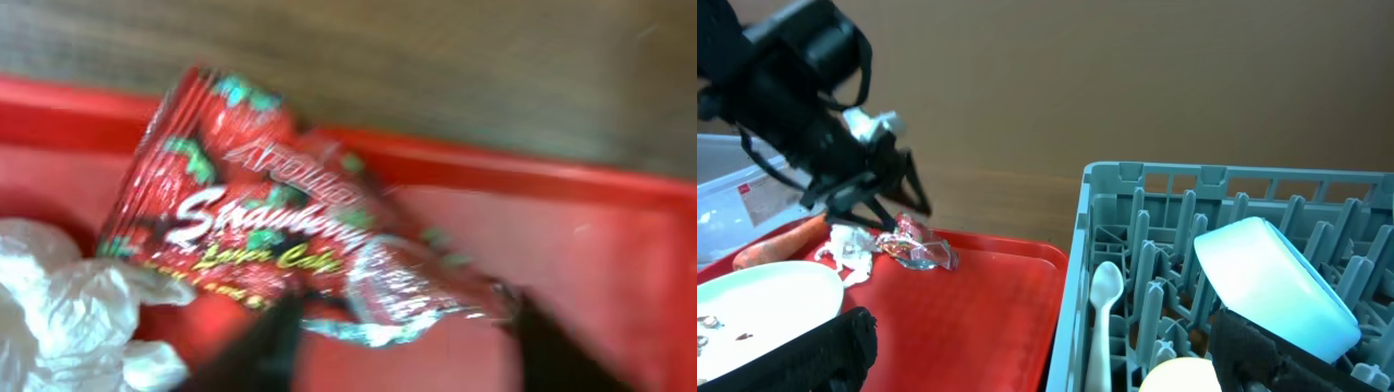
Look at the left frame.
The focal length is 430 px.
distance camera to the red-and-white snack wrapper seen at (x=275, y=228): 10.8 cm
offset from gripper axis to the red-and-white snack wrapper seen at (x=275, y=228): left 3.3 cm; up 0.8 cm
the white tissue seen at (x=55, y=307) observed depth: 8.6 cm
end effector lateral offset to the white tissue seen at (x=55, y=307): left 7.1 cm
